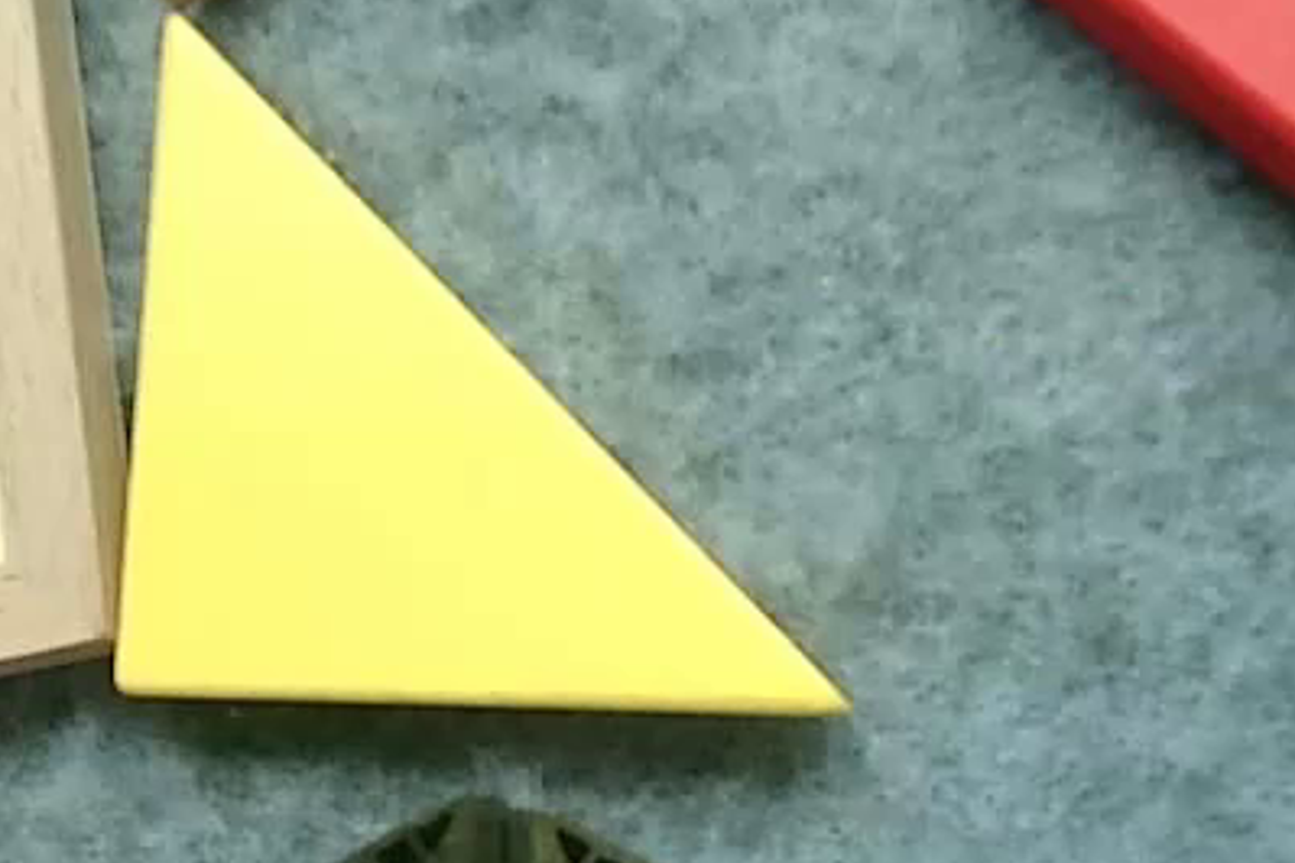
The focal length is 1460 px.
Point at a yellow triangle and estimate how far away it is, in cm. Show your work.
Location: (368, 514)
Edge pixels: (170, 693), (514, 358)
Apparent size = sqrt((514 - 170)^2 + (693 - 358)^2) = 480 px
Real size: about 4.4 cm
Distance from the camera = focal length * real size / apparent size = 1460 * 4.4 / 480 = 13.4 cm
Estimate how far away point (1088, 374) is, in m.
0.135
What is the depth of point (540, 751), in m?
0.138
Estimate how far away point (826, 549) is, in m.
0.136
